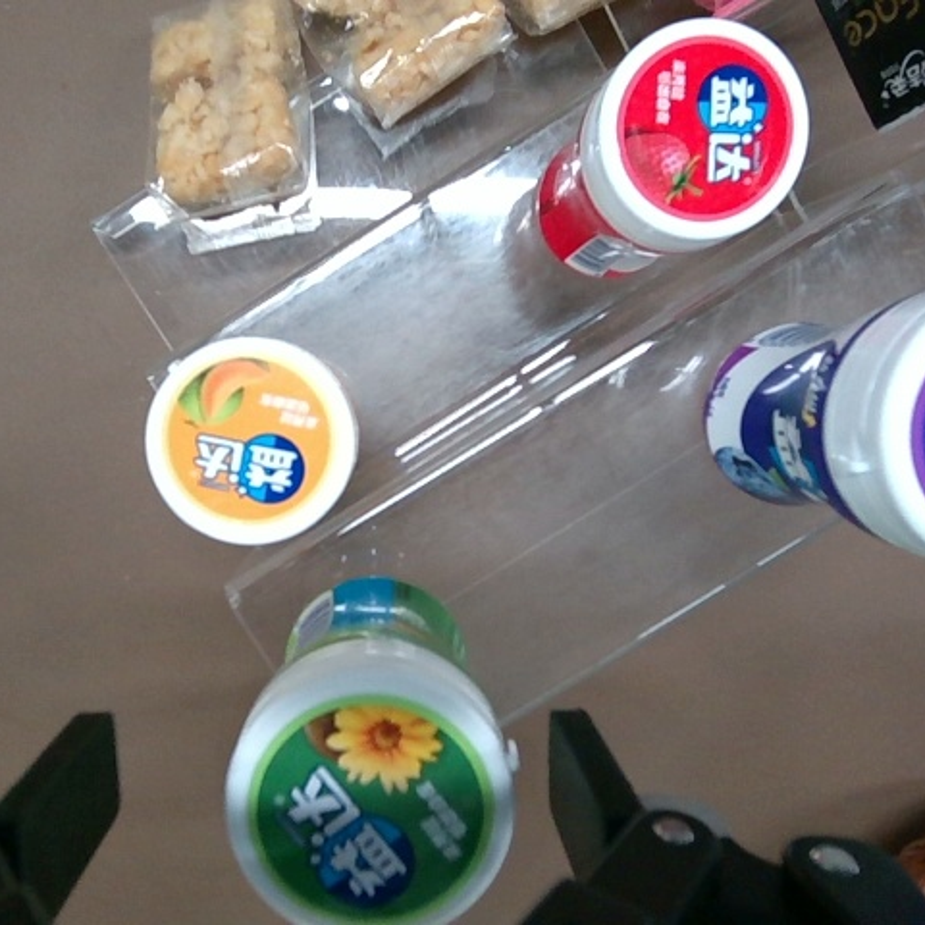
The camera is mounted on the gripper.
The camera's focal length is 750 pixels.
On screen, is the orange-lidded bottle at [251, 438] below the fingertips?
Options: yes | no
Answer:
no
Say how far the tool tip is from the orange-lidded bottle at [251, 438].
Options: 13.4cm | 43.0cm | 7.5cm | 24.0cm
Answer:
7.5cm
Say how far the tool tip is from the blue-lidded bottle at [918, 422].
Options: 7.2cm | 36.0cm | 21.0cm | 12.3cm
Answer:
12.3cm
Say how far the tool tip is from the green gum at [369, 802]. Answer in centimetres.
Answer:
2.2cm
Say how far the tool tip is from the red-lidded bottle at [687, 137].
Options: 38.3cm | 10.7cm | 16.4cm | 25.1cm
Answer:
16.4cm
